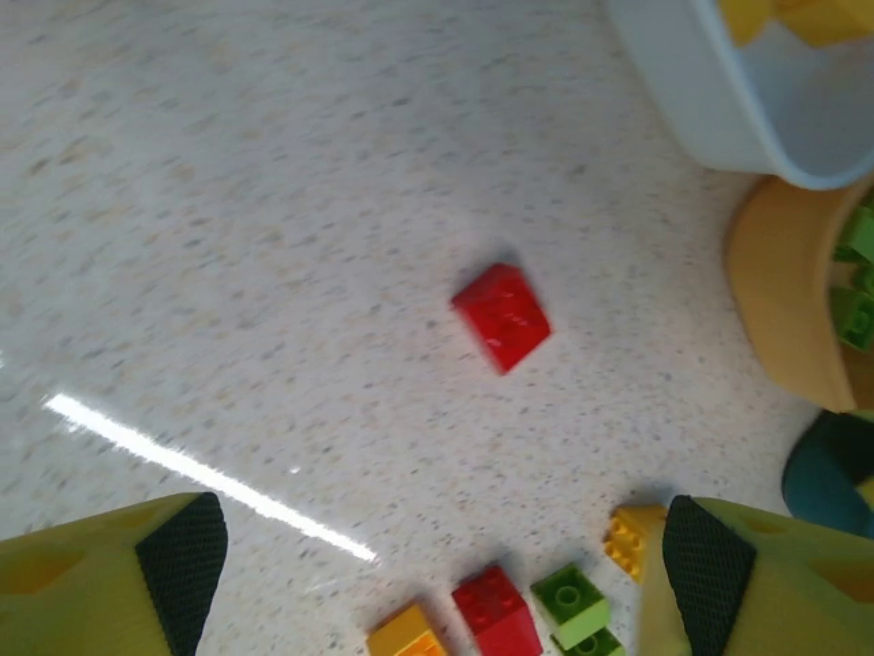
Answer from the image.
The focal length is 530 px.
Is the orange-yellow brick at pixel (632, 522) at a distance of less than 20 centimetres from the tips of the gripper fingers? no
pointing at the light green lego at pixel (575, 608): required horizontal and vertical move 7.4 centimetres to the right, 20.1 centimetres down
how much further does the gripper need to advance to be level with the light green lego at pixel (575, 608) approx. 12.5 centimetres
